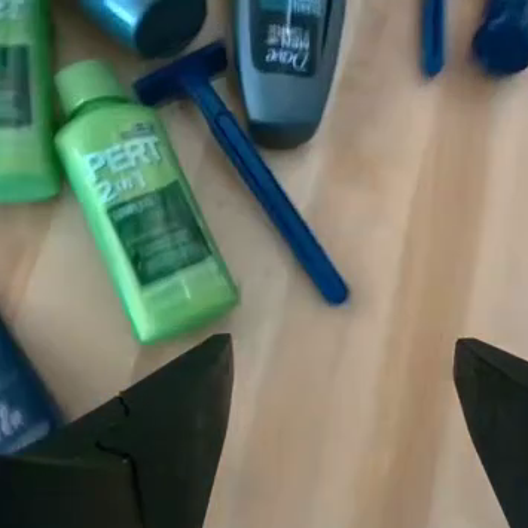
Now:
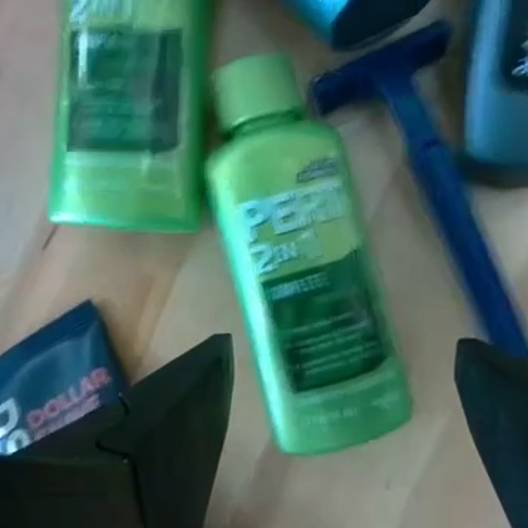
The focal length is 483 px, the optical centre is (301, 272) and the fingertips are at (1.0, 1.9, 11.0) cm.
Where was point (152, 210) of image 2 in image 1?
[18, 169]
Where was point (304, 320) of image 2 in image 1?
[141, 230]
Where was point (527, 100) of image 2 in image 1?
[278, 77]
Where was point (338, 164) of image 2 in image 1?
[155, 128]
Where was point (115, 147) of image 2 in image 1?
out of view
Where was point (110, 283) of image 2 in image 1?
out of view
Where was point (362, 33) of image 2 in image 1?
[159, 43]
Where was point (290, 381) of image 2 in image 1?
[137, 278]
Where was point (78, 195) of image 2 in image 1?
out of view
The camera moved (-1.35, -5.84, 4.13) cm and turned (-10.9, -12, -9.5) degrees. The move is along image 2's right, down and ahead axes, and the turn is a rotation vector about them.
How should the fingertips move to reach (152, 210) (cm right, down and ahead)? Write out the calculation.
Same point in image 1: (18, 169)
Lens distortion: small
With the camera's turn undone = (18, 169) rotated by (10.9, 12, 9.5) degrees = (154, 45)
Disparity in y = 45 - 210 = -165 px
Pixels from centre = 45 - 272 = -227 px
Depth = (focal length * move down - pixels from centre * move ahead) / disparity = (483 * (-5.84) - (-227) * 4.13) / (-165) = (-2820.72 - (-937.51)) / (-165) = -1883.21 / (-165) = 11.4 cm
Right of the camera = (x - centre x) * depth / focal length = (152 - 301) * 11.4 / 483 = -3.5 cm
Down from the camera = (y - centre y) * depth / focal length = (210 - 272) * 11.4 / 483 = -1.5 cm
Offset = (right, down, depth) - fingertips = (-3.5, -1.5, 11.4) - (1.0, 1.9, 11.0) = (-4.5, -3.4, 0.4) cm
Between the fingers? no
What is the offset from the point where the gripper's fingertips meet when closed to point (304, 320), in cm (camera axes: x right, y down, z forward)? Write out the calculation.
Same point in image 1: (141, 230)
Lens distortion: small
With the camera's turn undone = (141, 230) rotated by (10.9, 12, 9.5) degrees = (260, 121)
Disparity in y = 121 - 320 = -199 px
Pixels from centre = 121 - 272 = -151 px
Depth = (focal length * move down - pixels from centre * move ahead) / disparity = (483 * (-5.84) - (-151) * 4.13) / (-199) = (-2820.72 - (-623.63)) / (-199) = -2197.09 / (-199) = 11.0 cm
Right of the camera = (x - centre x) * depth / focal length = (304 - 301) * 11.0 / 483 = 0.1 cm
Down from the camera = (y - centre y) * depth / focal length = (320 - 272) * 11.0 / 483 = 1.1 cm
Offset = (right, down, depth) - fingertips = (0.1, 1.1, 11.0) - (1.0, 1.9, 11.0) = (-0.9, -0.8, 0.0) cm
Between the fingers? yes
